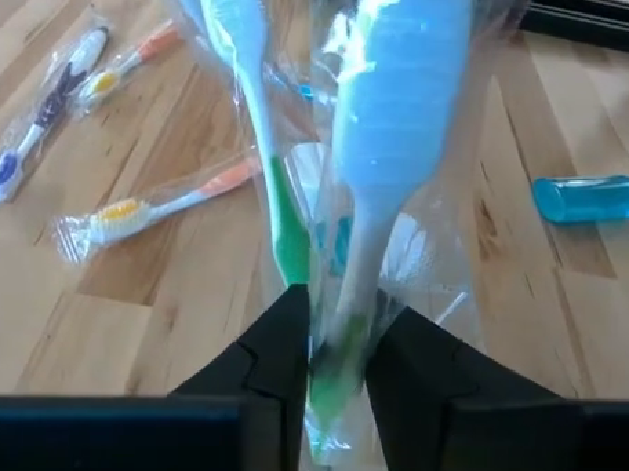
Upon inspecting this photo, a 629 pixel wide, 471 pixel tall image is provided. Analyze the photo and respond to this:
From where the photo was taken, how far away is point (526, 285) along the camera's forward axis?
0.267 meters

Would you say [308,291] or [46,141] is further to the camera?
[46,141]

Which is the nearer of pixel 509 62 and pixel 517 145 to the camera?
pixel 517 145

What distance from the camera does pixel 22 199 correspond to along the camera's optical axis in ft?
0.766

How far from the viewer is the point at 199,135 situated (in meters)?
0.289

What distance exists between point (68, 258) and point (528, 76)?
408mm

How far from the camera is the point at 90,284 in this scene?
214 millimetres

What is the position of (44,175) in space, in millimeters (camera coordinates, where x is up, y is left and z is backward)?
(34, 154, -245)

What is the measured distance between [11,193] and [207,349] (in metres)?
0.140

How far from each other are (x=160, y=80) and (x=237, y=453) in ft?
1.061

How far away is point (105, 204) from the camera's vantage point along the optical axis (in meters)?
0.243

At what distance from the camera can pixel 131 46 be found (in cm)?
32.9

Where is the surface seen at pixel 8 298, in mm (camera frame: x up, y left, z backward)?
(-30, 144, -201)

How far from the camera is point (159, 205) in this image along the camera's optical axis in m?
0.246

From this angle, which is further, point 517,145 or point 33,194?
point 517,145

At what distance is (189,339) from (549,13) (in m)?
0.480

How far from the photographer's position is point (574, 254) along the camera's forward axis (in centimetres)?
29.0

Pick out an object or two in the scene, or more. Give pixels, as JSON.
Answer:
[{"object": "plastic-wrapped toothbrush", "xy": [378, 163]}]
